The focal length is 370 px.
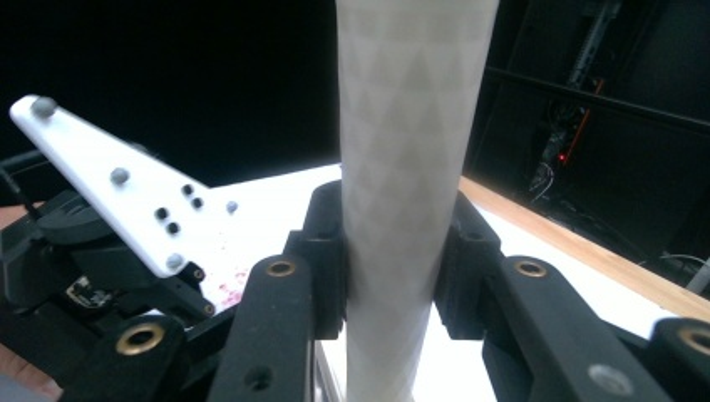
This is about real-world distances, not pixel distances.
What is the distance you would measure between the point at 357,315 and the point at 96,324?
0.13 metres

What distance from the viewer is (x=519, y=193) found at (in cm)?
173.8

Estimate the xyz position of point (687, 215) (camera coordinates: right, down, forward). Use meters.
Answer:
(1.217, 0.053, 1.321)

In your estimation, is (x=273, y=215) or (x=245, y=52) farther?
(x=245, y=52)

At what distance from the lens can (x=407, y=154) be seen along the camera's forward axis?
6.4 cm

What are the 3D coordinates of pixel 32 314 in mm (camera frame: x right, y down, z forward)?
(-119, 42, 134)

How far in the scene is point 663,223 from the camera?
1.39m

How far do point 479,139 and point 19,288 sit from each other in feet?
4.65

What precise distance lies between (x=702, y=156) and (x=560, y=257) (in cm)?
134.0

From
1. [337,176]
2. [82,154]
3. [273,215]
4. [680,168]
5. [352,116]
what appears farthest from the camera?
[680,168]

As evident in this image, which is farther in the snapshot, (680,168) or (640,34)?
(640,34)

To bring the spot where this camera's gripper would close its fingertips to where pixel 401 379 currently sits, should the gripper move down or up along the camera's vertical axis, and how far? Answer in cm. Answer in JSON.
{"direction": "down", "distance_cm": 4.2}

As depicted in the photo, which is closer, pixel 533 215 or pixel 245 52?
pixel 533 215

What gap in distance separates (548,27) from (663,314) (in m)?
1.22

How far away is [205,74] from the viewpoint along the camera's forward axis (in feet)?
2.27

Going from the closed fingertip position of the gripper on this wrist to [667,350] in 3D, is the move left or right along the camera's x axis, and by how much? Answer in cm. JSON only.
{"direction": "right", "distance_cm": 3.9}

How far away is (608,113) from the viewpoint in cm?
93.8

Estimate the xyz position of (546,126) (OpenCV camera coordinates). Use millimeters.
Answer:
(901, -348, 1697)

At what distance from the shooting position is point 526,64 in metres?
1.29

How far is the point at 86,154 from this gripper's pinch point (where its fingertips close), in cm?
9.7

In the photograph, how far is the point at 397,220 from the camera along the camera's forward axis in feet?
0.23

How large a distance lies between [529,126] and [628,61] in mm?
615

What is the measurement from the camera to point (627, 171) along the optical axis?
1509 millimetres

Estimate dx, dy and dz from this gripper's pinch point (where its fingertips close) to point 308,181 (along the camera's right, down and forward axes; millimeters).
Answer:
(-68, -31, 364)

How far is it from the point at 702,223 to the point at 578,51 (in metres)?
0.86

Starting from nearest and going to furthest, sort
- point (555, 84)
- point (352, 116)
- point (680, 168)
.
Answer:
point (352, 116) < point (555, 84) < point (680, 168)

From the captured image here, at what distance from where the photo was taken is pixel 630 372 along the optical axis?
47 mm
